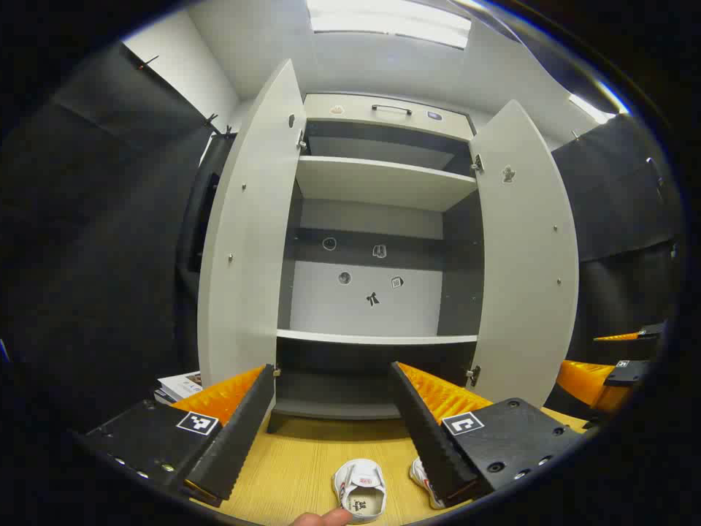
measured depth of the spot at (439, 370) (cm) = 60.3
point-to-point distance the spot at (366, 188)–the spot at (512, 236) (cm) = 44.4
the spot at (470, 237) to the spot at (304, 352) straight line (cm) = 61.2
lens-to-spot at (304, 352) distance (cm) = 64.8
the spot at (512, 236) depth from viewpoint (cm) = 39.6
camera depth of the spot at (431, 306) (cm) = 74.2
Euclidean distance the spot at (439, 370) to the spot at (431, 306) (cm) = 24.6
